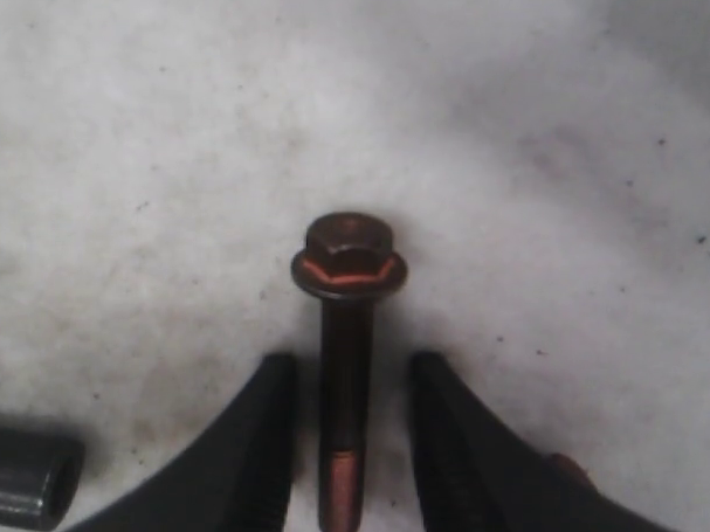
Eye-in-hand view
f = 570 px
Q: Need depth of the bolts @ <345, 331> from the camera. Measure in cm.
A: roughly 10.2 centimetres
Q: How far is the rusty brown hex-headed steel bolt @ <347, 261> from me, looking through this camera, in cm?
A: roughly 9.4 centimetres
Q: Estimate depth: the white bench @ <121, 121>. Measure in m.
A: roughly 0.095 metres
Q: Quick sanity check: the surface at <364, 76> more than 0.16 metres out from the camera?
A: no
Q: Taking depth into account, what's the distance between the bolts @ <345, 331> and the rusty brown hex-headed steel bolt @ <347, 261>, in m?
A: roughly 0.015 metres
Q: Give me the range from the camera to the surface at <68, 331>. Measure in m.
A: roughly 0.111 metres
